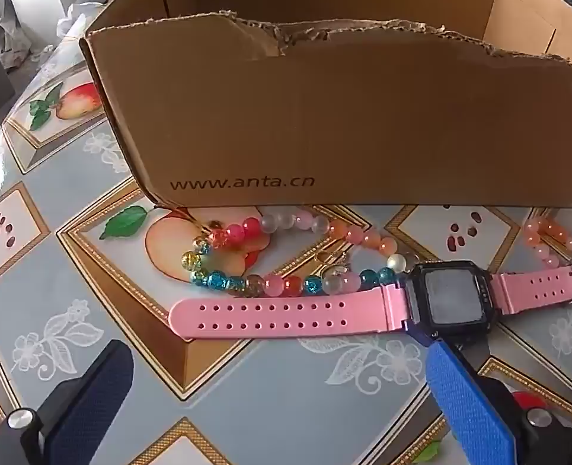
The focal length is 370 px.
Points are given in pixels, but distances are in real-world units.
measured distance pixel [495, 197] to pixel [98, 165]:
26.9 cm
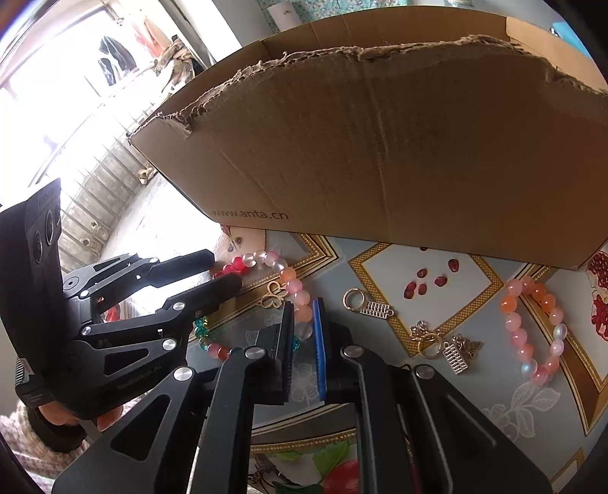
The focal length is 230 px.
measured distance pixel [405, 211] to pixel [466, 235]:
3.6 cm
